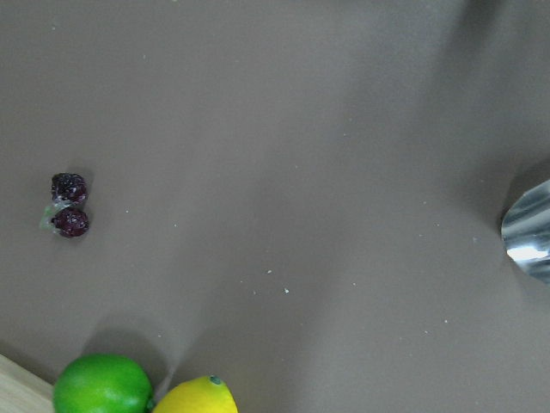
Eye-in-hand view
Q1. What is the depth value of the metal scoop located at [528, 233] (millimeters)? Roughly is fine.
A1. 279 mm or so.

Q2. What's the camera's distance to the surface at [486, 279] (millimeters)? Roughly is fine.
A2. The depth is 289 mm.

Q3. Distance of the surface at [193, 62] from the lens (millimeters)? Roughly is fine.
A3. Roughly 317 mm from the viewpoint.

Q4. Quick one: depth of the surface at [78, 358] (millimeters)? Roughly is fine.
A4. I'd estimate 295 mm.

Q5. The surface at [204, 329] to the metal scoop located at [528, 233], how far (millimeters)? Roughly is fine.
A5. I'd say 248 mm.

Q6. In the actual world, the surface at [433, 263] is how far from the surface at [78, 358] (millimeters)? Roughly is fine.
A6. The distance is about 272 mm.

